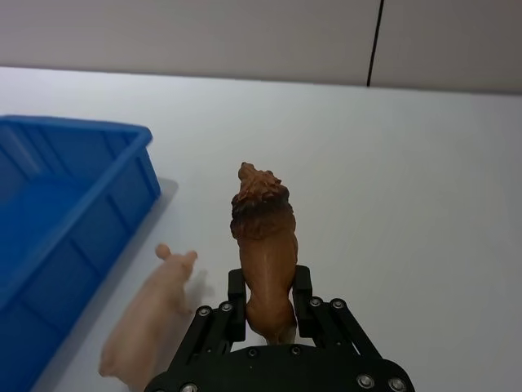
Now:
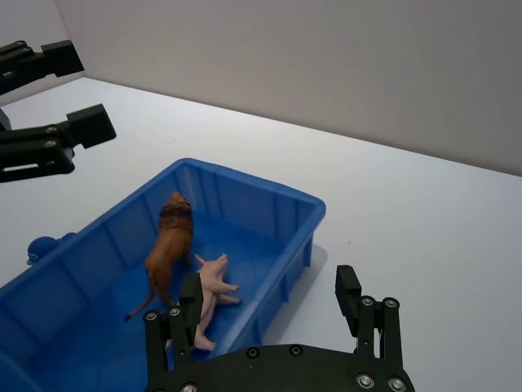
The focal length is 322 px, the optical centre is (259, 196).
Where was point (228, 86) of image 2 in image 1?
[72, 44]
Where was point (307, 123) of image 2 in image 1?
[163, 71]
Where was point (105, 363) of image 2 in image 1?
out of view
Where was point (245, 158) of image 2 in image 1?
[97, 115]
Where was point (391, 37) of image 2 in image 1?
out of view
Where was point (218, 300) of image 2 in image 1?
hidden
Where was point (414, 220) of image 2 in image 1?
[262, 137]
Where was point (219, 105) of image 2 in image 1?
[70, 68]
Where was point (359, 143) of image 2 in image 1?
[215, 80]
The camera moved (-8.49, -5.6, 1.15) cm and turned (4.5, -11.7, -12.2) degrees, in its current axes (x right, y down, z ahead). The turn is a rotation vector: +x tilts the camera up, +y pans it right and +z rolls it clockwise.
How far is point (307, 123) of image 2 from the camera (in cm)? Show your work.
Same point in image 1: (163, 71)
Lens distortion: small
Corrected for the turn = (163, 71) rotated by (-4.5, 11.7, 12.2) degrees = (257, 93)
Disparity in x = 257 - 307 = -50 px
Pixels from centre = 257 - 259 = -2 px
Depth = (focal length × move right - pixels from centre × move ahead) / disparity = (322 × (-8.49) - (-2) × 1.15) / (-50) = (-2733.78 - (-2.3)) / (-50) = -2731.48 / (-50) = 54.6 cm
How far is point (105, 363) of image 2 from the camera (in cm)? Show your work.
Same point in image 1: out of view, so can't triangulate
Depth by eye ≈ 25.7 cm
